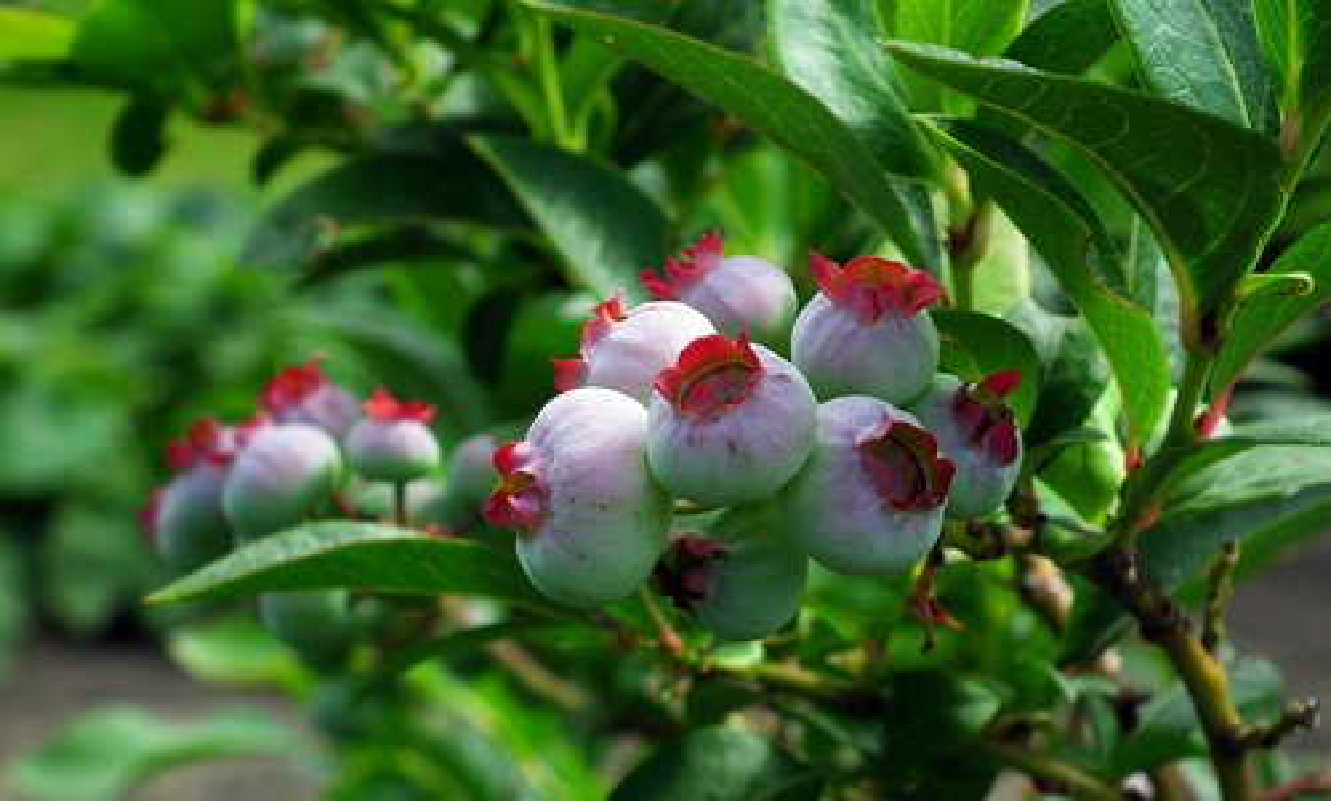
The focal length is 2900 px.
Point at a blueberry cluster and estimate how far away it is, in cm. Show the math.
Pixel: (752, 443)
Endpoints: (485, 506), (1018, 379)
Size in the image = sqrt((1018 - 485)^2 + (506 - 379)^2) = 548 px
Actual size: about 4.0 cm
Depth = focal length * actual size / size in the image = 2900 * 4.0 / 548 = 21.2 cm
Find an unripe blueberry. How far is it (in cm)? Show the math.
Pixel: (584, 498)
Endpoints: (576, 389), (589, 605)
Size in the image = sqrt((589 - 576)^2 + (605 - 389)^2) = 216 px
Actual size: about 1.6 cm
Depth = focal length * actual size / size in the image = 2900 * 1.6 / 216 = 21.5 cm
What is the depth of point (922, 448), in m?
0.211
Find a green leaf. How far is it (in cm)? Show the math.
Pixel: (355, 565)
Endpoints: (153, 597), (520, 570)
Size in the image = sqrt((520 - 153)^2 + (597 - 570)^2) = 368 px
Actual size: about 3.2 cm
Depth = focal length * actual size / size in the image = 2900 * 3.2 / 368 = 25.2 cm
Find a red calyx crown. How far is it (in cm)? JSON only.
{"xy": [874, 286], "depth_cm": 21.8}
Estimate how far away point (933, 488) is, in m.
0.212
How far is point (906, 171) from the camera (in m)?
0.251
